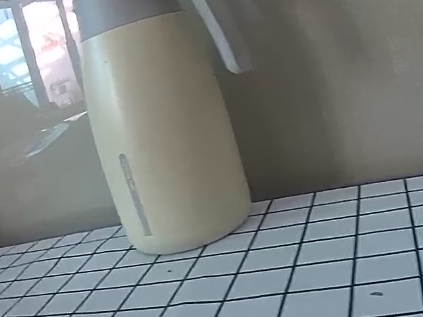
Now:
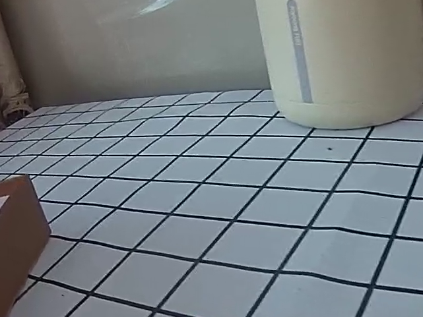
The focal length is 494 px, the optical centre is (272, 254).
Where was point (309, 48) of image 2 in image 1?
[142, 190]
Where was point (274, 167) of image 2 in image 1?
[126, 293]
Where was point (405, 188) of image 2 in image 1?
[222, 293]
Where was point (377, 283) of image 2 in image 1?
out of view
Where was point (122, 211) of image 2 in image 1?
out of view
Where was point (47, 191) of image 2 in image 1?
out of view
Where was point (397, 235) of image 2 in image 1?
out of view
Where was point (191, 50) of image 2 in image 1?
[62, 195]
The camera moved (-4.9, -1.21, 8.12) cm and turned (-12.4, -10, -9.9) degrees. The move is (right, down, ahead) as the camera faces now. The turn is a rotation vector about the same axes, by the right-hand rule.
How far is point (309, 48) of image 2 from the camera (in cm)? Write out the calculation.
Match in image 1: (142, 190)
Lens distortion: too large to triangulate
Depth by eye ≈ 33.3 cm
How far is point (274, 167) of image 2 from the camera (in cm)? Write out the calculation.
Match in image 1: (126, 293)
Lens distortion: too large to triangulate
Depth by eye ≈ 33.8 cm
